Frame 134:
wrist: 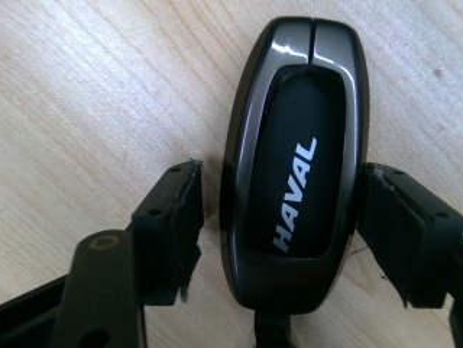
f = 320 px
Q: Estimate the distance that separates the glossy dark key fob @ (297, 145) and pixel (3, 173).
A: 105 mm
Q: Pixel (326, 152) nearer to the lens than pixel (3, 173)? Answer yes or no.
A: yes
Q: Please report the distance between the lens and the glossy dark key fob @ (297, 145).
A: 93 mm
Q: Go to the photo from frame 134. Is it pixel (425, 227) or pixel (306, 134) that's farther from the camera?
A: pixel (306, 134)
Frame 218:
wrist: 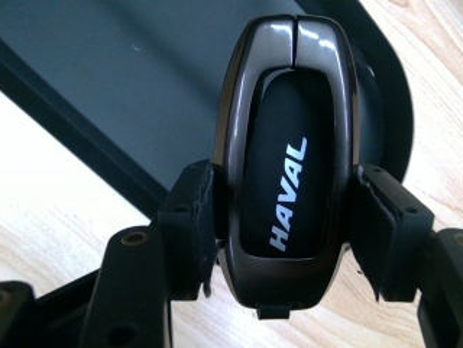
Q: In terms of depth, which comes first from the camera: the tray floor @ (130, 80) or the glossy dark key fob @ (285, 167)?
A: the glossy dark key fob
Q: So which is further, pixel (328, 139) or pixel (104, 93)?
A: pixel (104, 93)
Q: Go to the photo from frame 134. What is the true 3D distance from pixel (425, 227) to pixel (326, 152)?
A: 36 mm
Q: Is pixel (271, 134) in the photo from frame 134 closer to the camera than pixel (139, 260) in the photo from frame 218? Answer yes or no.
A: no
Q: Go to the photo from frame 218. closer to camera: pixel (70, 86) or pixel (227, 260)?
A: pixel (227, 260)
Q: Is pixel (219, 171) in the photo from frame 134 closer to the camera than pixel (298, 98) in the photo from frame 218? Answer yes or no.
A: no
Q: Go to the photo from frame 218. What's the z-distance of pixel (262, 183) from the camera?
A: 84 mm
